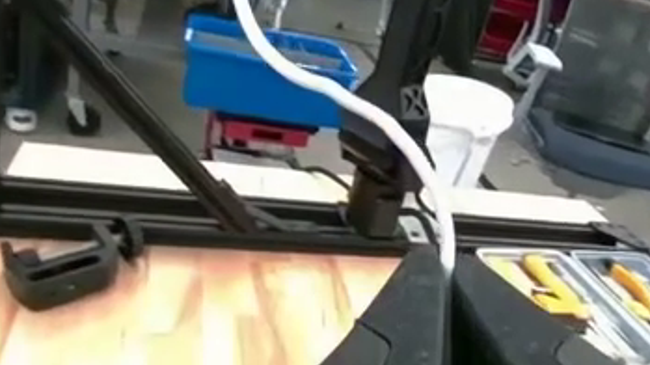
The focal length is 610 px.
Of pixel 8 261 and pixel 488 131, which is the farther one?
pixel 488 131

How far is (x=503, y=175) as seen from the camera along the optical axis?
103.32 inches

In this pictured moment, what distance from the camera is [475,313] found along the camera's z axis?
7.7 cm

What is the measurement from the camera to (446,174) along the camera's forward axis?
5.736ft

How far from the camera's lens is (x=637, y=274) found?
0.663m

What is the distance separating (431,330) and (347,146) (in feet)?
1.718

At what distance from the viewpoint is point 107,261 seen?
0.488m

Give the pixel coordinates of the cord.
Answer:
(442,222)

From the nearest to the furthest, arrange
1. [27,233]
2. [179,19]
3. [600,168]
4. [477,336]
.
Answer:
[477,336], [27,233], [600,168], [179,19]

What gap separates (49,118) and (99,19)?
0.450 metres

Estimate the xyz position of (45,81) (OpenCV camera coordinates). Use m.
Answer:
(-1.022, -0.376, 2.332)

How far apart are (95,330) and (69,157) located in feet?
0.886

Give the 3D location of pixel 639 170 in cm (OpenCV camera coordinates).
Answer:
(108.2, -4.1, 196.4)

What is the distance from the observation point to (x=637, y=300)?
610mm

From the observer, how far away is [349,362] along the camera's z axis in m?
0.065

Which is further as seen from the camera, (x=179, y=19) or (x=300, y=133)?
(x=179, y=19)

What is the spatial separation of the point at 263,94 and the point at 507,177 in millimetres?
1236

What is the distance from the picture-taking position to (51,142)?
222.6cm
